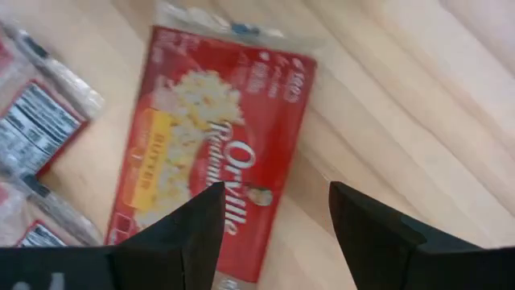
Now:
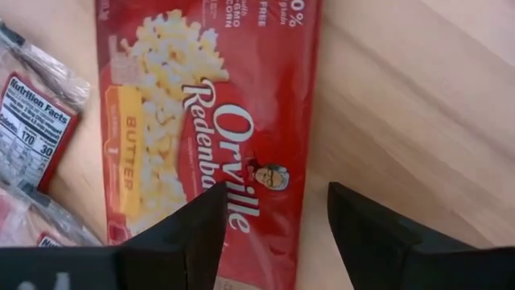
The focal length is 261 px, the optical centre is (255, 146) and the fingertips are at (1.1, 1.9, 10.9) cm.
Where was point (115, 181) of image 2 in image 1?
[132, 180]
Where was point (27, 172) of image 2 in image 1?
[24, 165]
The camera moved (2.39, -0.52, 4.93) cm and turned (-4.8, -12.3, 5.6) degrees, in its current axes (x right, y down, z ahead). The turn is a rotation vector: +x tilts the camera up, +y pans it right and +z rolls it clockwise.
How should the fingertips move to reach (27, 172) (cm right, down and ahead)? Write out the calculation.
Same point in image 1: (24, 165)
Lens distortion: small
With the camera's turn undone = (24, 165) rotated by (4.8, 12.3, -5.6) degrees = (111, 159)
Parallax in x = 111 - 27 = 84 px
Pixels from centre = 111 - 255 = -144 px
Depth = (focal length * move right - pixels from centre * move ahead) / parallax = (261 * 2.39 - (-144) * 4.93) / 84 = (623.79 - (-709.92)) / 84 = 1333.71 / 84 = 15.9 cm
Right of the camera ~ -14.1 cm
Down from the camera ~ 1.6 cm
From the fingertips = (right, down, depth) - fingertips = (-14.1, 1.6, 15.9) - (1.1, 1.9, 10.9) = (-15.2, -0.3, 5.0) cm
Would the fingertips close on that exact spot? no
